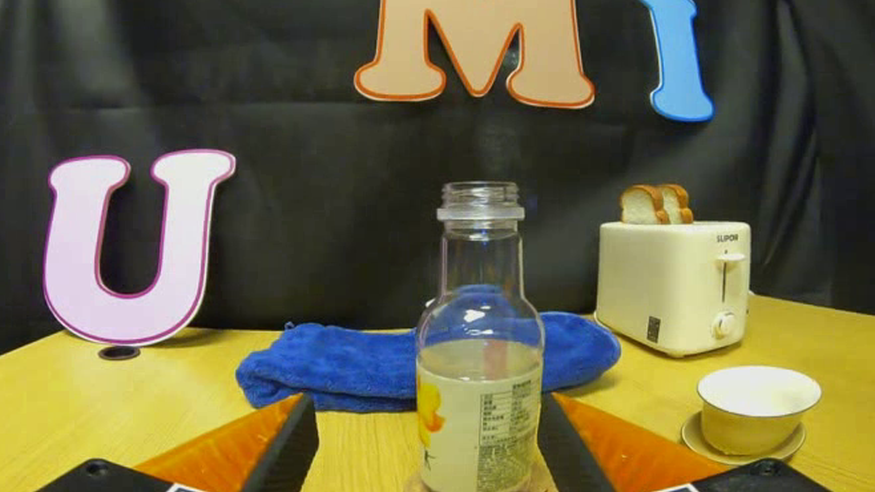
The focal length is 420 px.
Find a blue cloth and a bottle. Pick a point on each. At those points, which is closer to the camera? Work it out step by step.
Blue cloth: at (339, 365), depth ≈ 34.4 cm
Bottle: at (480, 325), depth ≈ 17.1 cm
Compare the depths: 17.1 < 34.4
Closer: bottle
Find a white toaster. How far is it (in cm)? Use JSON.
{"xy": [670, 265], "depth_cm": 38.7}
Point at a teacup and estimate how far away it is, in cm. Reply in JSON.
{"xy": [758, 398], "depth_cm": 19.4}
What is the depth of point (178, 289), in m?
0.441
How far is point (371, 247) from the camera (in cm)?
55.9
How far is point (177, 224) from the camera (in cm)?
46.6
